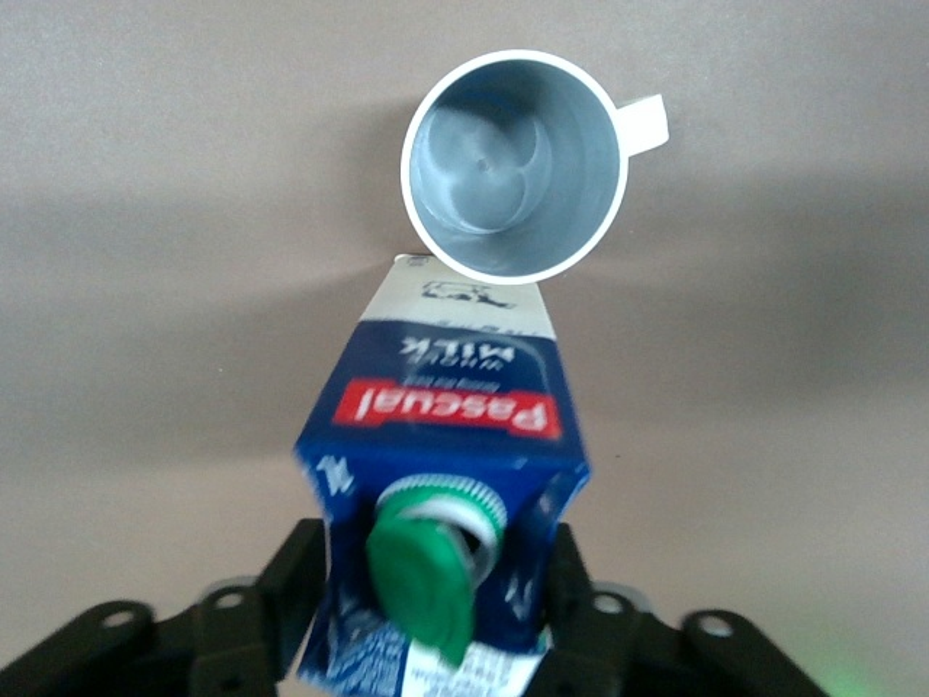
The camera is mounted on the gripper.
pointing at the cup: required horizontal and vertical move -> Right: 3.5 cm, up: 15.7 cm.
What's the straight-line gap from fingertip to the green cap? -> Approximately 5.1 cm.
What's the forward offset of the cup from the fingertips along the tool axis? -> Approximately 13.6 cm.
